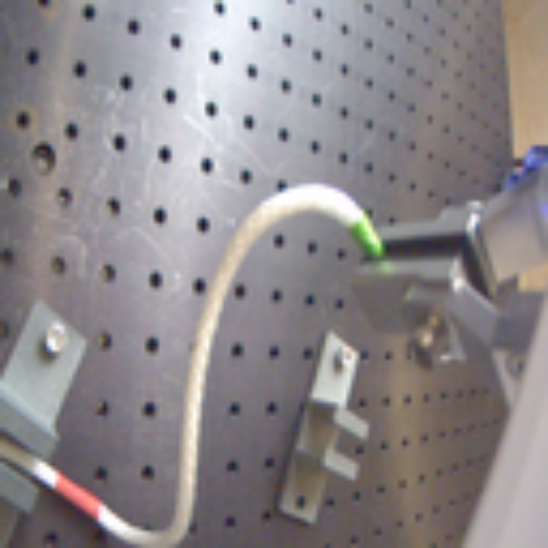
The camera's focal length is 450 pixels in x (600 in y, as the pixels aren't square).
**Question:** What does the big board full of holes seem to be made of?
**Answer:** It seems to be made of metal.

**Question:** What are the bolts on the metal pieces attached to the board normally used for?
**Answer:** Fastening parts in place

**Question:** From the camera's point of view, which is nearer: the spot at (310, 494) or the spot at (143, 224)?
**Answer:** the spot at (143, 224)

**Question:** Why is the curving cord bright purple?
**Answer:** The cord isn't purple; it is a pale whitish-beige with a few coloured marks.

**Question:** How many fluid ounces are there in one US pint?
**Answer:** There are 16 US fluid ounces in one US pint.

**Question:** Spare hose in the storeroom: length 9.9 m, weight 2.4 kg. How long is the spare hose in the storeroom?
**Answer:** 9.9 m

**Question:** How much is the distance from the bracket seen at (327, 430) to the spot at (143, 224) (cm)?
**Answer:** 13.9 centimetres

